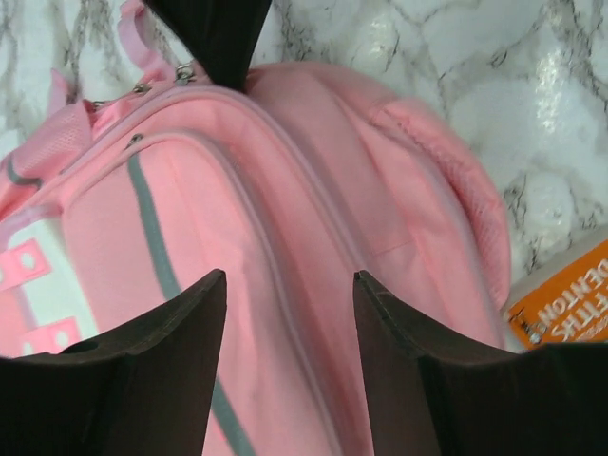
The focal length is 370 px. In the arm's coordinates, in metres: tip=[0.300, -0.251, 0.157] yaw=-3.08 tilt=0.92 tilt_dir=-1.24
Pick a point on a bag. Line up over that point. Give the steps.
Bag: at (311, 180)
Spot straight below the gripper: (311, 272)
Offset right in the image ≈ 0.000 m
Offset up in the image ≈ 0.043 m
Image right, in the arm's axes = (cos(yaw), sin(yaw)) = (cos(-3.08), sin(-3.08)) = (-0.998, -0.062)
Image up, in the arm's axes = (-sin(yaw), cos(yaw)) = (0.062, -0.998)
Move = offset right × image right + offset up × image up = 0.000 × (-0.998, -0.062) + 0.043 × (0.062, -0.998) = (0.003, -0.043) m
Target = tip + move = (0.300, -0.251) + (0.003, -0.043) = (0.303, -0.294) m
Length of the move = √(0.003² + (-0.043)²) = 0.043 m
Lined up to begin with (within 0.02 m)? 0.043 ≥ 0.02, so no
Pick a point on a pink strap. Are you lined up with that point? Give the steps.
Pink strap: at (131, 24)
Spot straight below the gripper: (311, 272)
Offset right in the image ≈ -0.205 m
Offset up in the image ≈ 0.208 m
Image right, in the arm's axes = (cos(yaw), sin(yaw)) = (cos(-3.08), sin(-3.08)) = (-0.998, -0.062)
Image up, in the arm's axes = (-sin(yaw), cos(yaw)) = (0.062, -0.998)
Move = offset right × image right + offset up × image up = -0.205 × (-0.998, -0.062) + 0.208 × (0.062, -0.998) = (0.217, -0.195) m
Target = tip + move = (0.300, -0.251) + (0.217, -0.195) = (0.517, -0.446) m
Length of the move = √(0.217² + (-0.195)²) = 0.292 m
Lined up (within 0.02 m)? 0.292 ≥ 0.02, so no
